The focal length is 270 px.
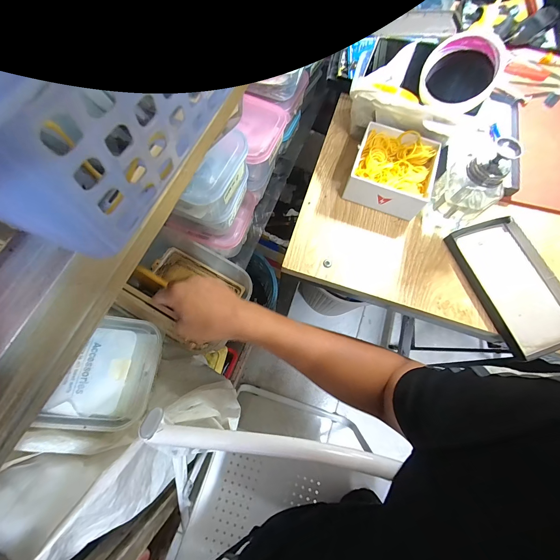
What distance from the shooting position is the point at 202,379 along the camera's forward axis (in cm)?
43.6

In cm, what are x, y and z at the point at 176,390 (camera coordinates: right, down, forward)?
(-15.5, 16.5, 40.9)

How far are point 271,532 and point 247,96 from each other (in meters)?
0.714

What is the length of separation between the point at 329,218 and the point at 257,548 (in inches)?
18.73

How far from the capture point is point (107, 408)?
326 millimetres

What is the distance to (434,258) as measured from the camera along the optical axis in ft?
1.188

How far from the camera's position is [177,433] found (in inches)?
8.38

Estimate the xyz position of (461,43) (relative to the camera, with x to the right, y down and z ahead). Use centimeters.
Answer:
(21.4, -28.0, 32.4)

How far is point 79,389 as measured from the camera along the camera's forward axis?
0.326 meters

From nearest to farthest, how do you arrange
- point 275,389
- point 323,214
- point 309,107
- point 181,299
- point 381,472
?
point 381,472 < point 181,299 < point 323,214 < point 309,107 < point 275,389

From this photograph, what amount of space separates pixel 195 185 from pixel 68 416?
1.019 ft

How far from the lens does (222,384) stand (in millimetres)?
424

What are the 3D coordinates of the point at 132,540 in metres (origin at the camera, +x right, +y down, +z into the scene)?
(-0.182, 0.323, 0.338)

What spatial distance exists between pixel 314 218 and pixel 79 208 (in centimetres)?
32.5

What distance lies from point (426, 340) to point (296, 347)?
86.7cm

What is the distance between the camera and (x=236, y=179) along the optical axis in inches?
15.41

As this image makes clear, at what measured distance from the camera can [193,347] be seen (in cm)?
41.2

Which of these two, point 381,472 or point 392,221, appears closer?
point 381,472

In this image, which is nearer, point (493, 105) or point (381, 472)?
point (381, 472)

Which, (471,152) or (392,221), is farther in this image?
(471,152)

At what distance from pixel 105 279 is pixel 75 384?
0.961 ft

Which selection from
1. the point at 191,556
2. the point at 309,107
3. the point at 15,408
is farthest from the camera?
the point at 309,107

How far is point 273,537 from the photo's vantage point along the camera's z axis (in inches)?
15.34
